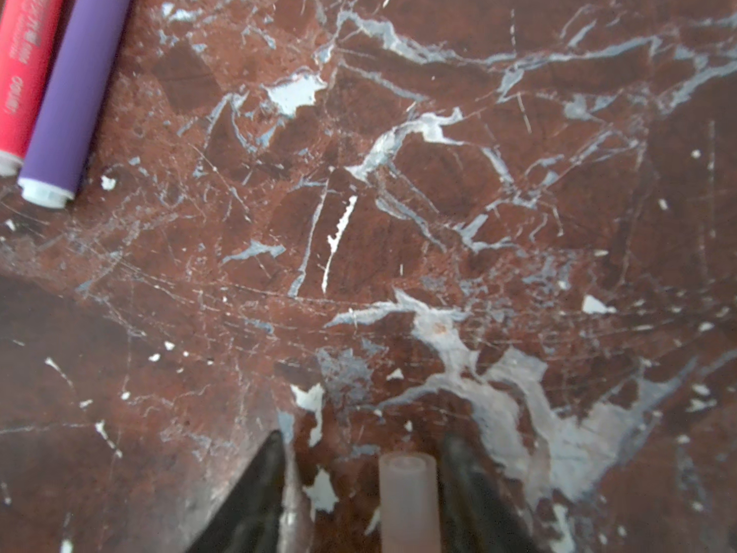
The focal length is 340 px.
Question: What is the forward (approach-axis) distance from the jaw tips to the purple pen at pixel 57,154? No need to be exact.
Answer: 6 centimetres.

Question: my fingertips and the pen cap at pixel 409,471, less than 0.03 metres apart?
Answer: Yes.

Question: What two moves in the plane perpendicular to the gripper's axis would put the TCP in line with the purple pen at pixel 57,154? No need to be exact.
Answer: Left 11 centimetres, up 6 centimetres.

